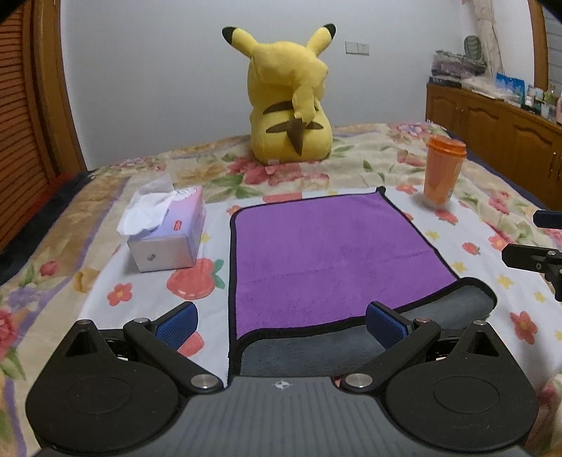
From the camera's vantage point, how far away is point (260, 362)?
209mm

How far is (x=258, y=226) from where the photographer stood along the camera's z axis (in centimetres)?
41.4

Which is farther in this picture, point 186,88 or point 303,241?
point 186,88

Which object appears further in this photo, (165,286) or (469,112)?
(469,112)

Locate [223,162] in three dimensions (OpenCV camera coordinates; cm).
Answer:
(-18.7, -24.9, 75.8)

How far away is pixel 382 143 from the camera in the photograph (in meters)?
0.83

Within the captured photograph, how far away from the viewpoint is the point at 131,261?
0.36 m

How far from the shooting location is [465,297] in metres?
0.24

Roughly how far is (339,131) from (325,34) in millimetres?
385

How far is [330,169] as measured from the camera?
2.083ft

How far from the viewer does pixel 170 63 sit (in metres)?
1.21

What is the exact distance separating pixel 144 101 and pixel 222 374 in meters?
1.73

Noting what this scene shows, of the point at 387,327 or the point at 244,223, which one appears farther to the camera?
the point at 244,223

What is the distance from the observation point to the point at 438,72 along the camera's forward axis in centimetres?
135.9

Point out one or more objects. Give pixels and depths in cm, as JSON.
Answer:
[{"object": "plush", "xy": [289, 95], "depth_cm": 60.0}, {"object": "floral bed", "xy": [351, 165], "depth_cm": 65.9}, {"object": "purple towel", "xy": [327, 253], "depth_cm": 35.3}]

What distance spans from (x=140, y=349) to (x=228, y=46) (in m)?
1.71

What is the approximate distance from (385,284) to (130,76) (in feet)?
5.91

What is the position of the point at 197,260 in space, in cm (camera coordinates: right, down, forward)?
(-12.5, 2.4, 36.0)
